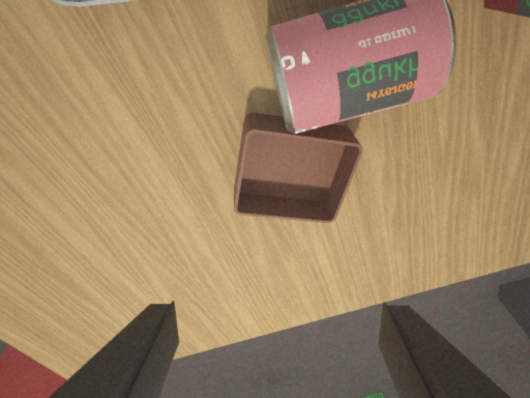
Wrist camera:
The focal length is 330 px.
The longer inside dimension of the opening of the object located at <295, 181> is 0.095 m.
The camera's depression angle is 53 degrees.
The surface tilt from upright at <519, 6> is 0 degrees.
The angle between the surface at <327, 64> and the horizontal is 24 degrees.
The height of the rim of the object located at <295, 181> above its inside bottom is 0.033 m.
